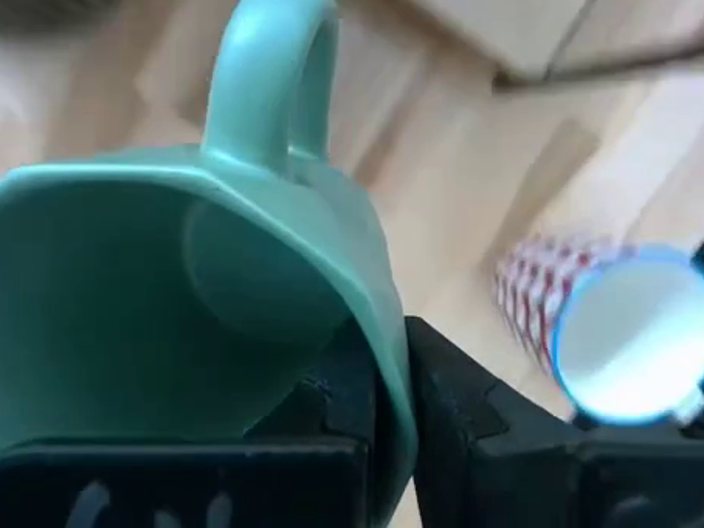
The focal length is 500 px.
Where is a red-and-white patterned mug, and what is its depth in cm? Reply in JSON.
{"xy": [613, 308], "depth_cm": 24.0}
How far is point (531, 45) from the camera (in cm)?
25.7
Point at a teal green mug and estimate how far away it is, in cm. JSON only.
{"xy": [134, 294], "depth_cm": 13.0}
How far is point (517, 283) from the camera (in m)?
0.277
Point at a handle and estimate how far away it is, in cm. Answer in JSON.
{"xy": [275, 62], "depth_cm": 8.1}
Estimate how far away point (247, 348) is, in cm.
14.7
